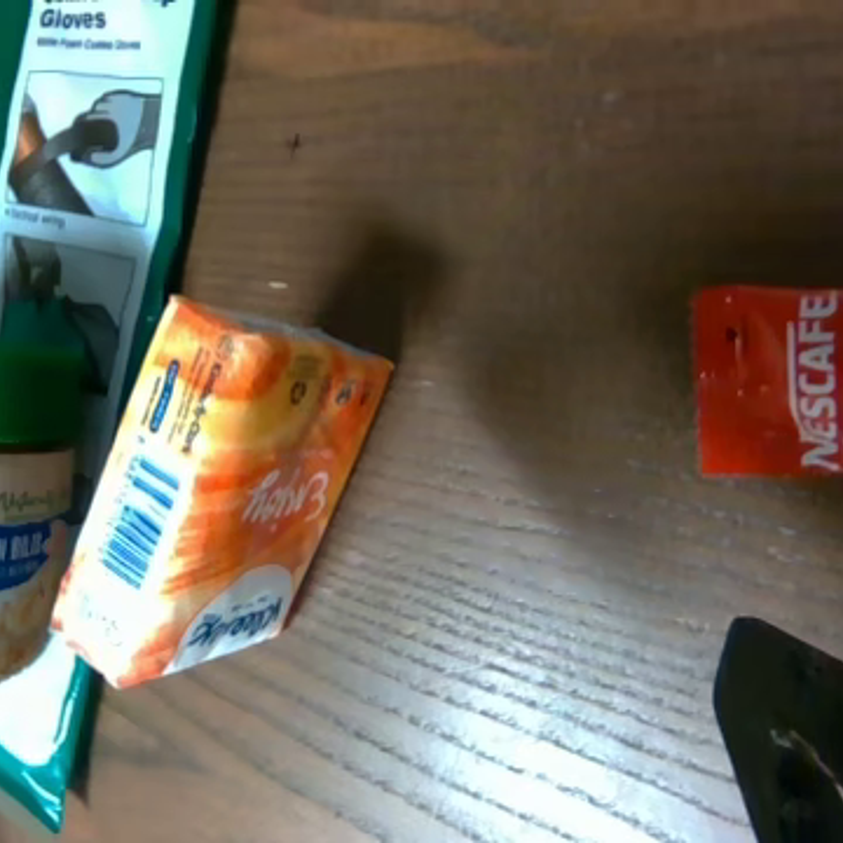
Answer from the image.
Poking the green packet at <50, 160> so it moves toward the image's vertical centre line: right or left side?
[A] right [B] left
[B]
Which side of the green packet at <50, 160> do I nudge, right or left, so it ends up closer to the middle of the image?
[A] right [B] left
[B]
